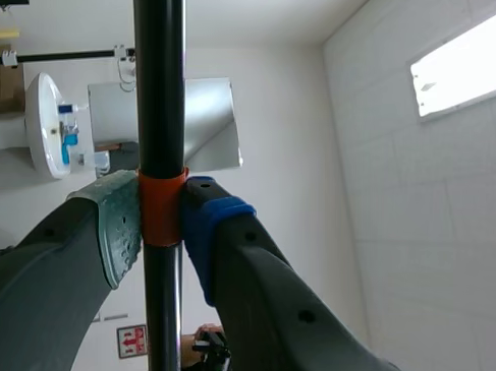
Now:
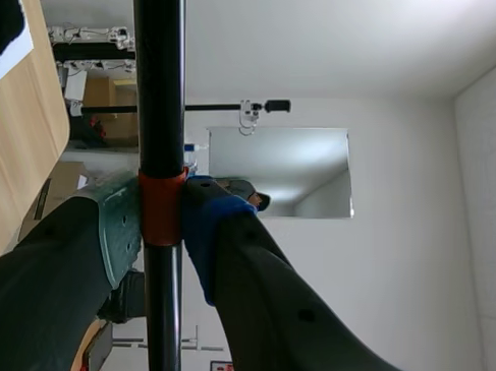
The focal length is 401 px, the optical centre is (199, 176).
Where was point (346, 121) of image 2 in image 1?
[226, 69]
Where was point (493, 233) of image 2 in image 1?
[362, 167]
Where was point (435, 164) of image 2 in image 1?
[311, 108]
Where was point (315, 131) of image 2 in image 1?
[198, 83]
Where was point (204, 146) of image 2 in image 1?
[83, 106]
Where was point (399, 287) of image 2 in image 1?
[288, 226]
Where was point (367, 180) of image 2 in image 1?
[252, 128]
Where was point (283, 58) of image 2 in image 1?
hidden
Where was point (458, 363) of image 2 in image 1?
[340, 285]
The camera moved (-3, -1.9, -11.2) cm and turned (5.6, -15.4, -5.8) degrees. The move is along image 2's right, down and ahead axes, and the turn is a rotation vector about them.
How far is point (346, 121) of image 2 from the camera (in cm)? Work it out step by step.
Same point in image 1: (226, 69)
Lens distortion: small
With the camera's turn undone = (226, 69) rotated by (-5.6, 15.4, 5.8) degrees = (347, 114)
Parallax in y = 114 − 121 = -7 px, too small to triangulate
Depth by eye ≈ 275.8 cm
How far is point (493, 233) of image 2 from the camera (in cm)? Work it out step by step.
Same point in image 1: (362, 167)
Lens distortion: too large to triangulate
Depth by eye ≈ 232.4 cm
